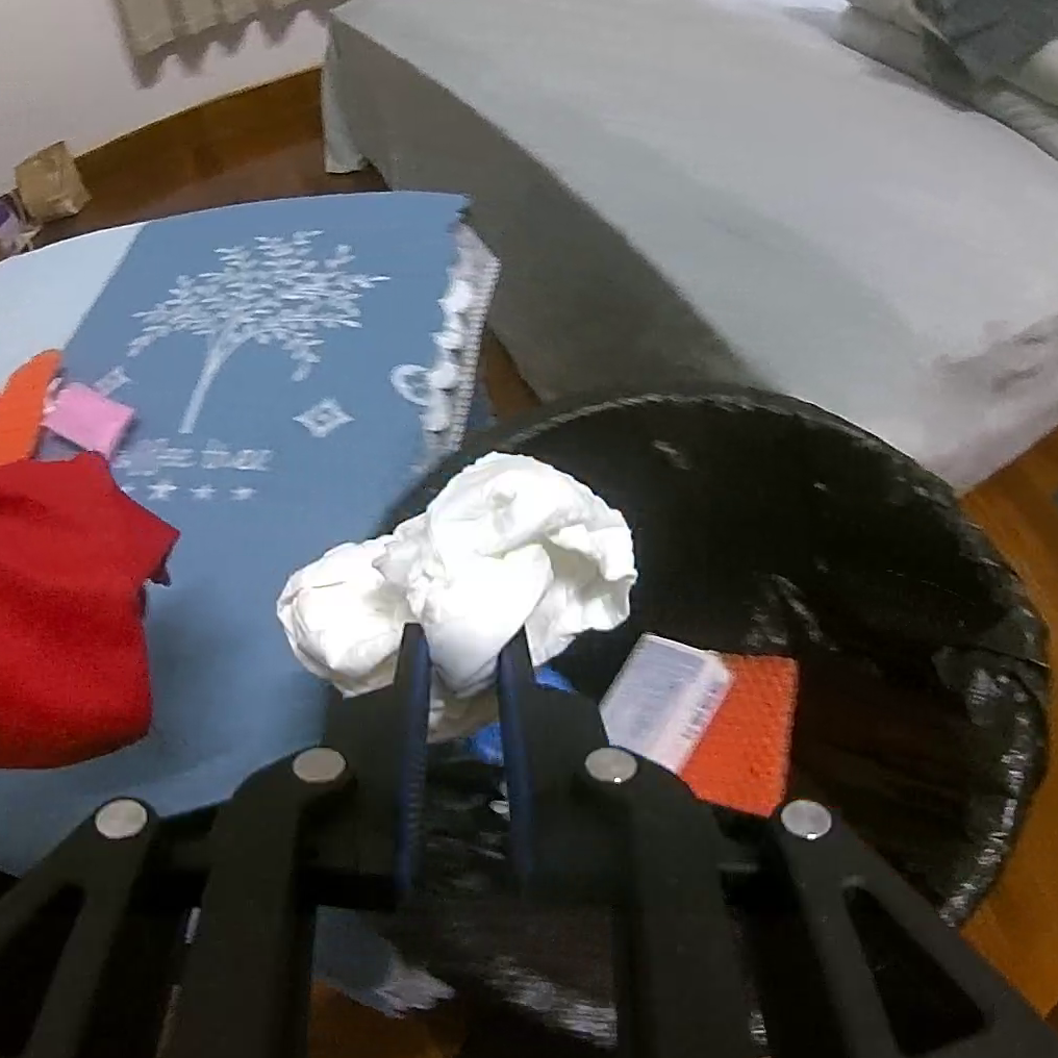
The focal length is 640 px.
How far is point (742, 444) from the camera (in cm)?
34.3
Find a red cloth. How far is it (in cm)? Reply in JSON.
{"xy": [28, 669], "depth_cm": 12.1}
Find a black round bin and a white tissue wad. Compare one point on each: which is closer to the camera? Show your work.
Black round bin: at (785, 532), depth ≈ 36.5 cm
White tissue wad: at (513, 546), depth ≈ 12.0 cm
Compare the depths: 12.0 < 36.5
Answer: white tissue wad
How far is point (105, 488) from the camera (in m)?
0.158
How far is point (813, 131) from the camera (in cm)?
67.8
